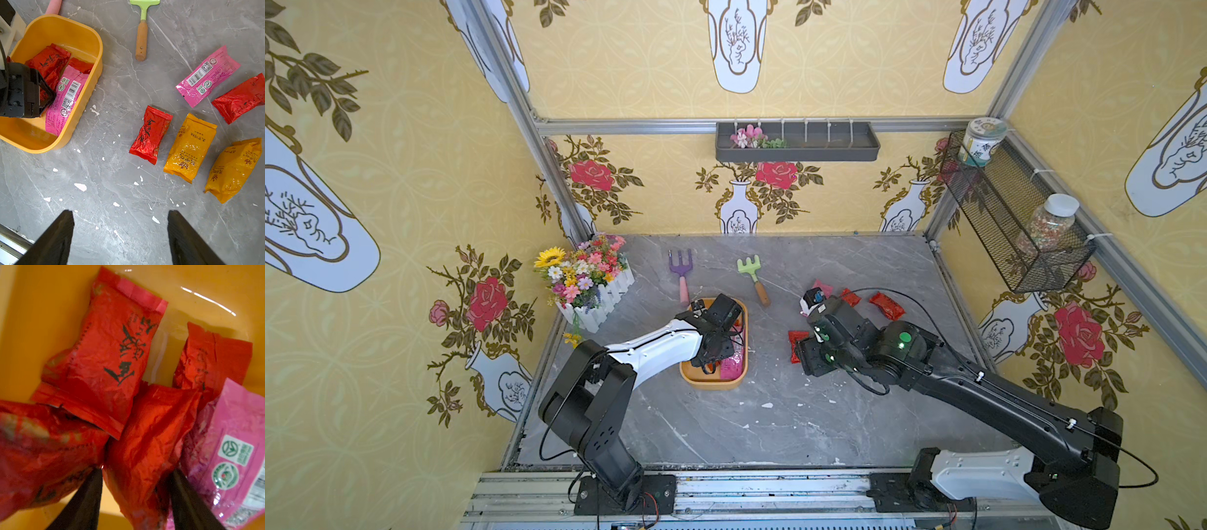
jaws-to-yellow-orange storage box at column 84, row 32 translation: left by 2.6 inches, then up by 4.9 inches, then forward by 11.3 inches
